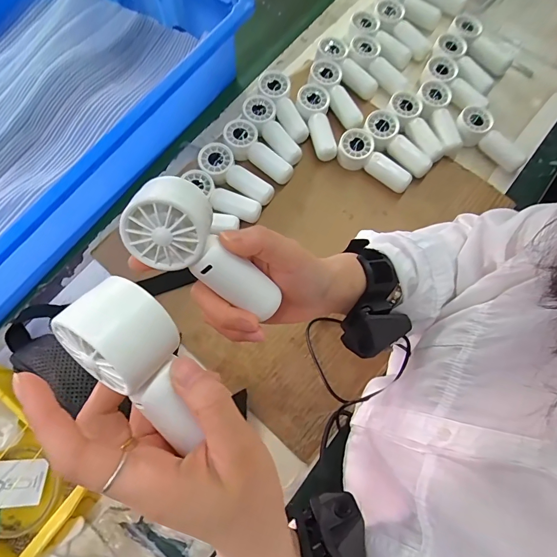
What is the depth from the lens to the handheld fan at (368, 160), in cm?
52.1
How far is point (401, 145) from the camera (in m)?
0.51
